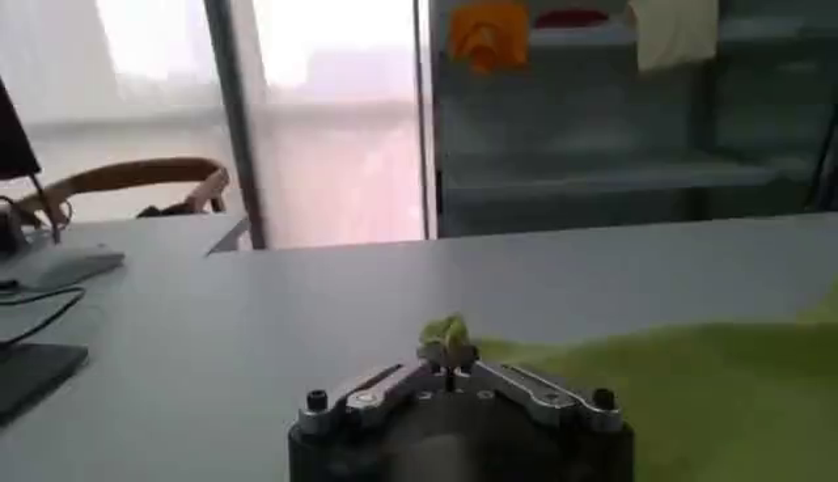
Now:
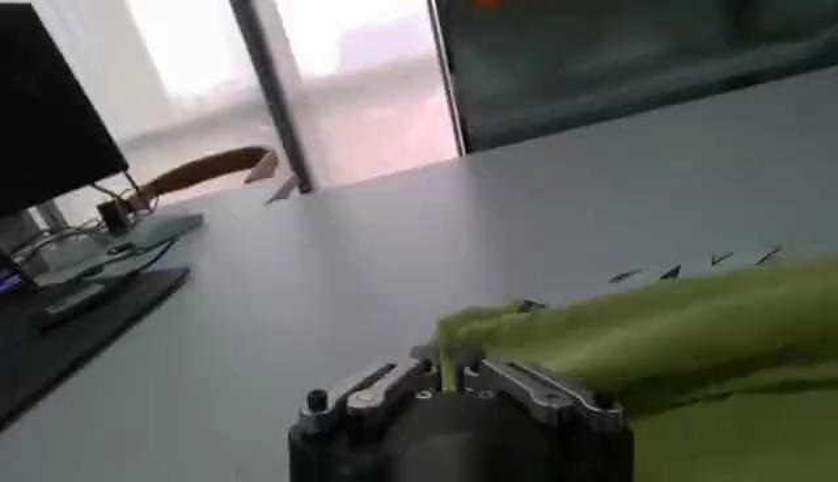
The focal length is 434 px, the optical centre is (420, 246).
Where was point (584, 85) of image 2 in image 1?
[559, 166]
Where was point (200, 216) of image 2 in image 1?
[120, 256]
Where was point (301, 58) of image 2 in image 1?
[271, 72]
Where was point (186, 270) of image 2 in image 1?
[84, 351]
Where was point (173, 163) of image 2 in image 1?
[104, 158]
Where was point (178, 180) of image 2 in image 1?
[106, 181]
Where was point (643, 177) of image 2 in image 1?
[667, 327]
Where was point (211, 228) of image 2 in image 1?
[131, 272]
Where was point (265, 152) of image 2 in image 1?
[214, 169]
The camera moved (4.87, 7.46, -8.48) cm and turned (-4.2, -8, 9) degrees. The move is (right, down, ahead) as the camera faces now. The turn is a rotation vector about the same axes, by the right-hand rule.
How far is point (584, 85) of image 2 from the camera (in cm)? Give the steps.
Same point in image 1: (559, 166)
Lens distortion: small
Without the rotation = (559, 166) rotated by (4.2, 8, -9) degrees = (614, 100)
Parallax in x = 614 - 584 = 30 px
Pixels from centre = 614 - 420 = 194 px
Depth = (focal length * move right - pixels from centre * move ahead) / parallax = (434 * 4.87 - 194 * (-8.48)) / 30 = (2113.58 - (-1645.12)) / 30 = 3758.7 / 30 = 125.3 cm
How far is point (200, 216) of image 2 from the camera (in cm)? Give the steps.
Same point in image 1: (120, 256)
Lens distortion: small
Without the rotation = (120, 256) rotated by (4.2, 8, -9) degrees = (205, 263)
Parallax in y = 263 - 216 = 47 px
Pixels from centre = 263 - 246 = 17 px
Depth = (focal length * move down - pixels from centre * move ahead) / parallax = (434 * 7.46 - 17 * (-8.48)) / 47 = (3237.64 - (-144.16)) / 47 = 3381.8 / 47 = 72.0 cm
